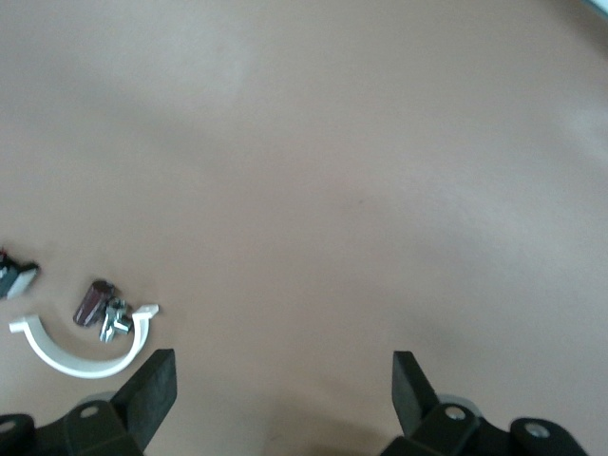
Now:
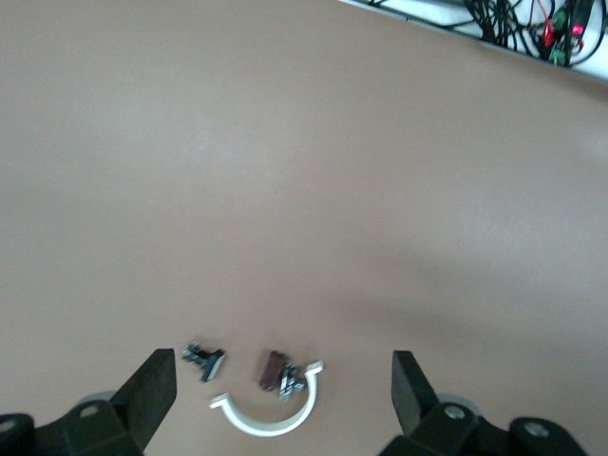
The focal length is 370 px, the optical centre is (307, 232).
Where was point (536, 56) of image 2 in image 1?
out of view
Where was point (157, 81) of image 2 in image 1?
out of view
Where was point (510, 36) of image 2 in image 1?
out of view
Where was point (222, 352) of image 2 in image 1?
[35, 266]
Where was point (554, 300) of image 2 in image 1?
[459, 303]
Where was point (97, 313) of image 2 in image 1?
out of view
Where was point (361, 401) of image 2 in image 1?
[200, 361]
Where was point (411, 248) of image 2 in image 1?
[300, 194]
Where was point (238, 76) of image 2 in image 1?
out of view
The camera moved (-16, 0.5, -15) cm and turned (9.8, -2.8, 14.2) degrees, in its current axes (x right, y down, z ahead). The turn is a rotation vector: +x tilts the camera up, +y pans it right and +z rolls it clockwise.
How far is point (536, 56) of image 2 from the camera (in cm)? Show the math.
Match in image 1: out of view, so can't triangulate
Depth by eye ≈ 56.9 cm
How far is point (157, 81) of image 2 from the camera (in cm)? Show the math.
Match in image 1: out of view, so can't triangulate
Depth by eye ≈ 58.7 cm
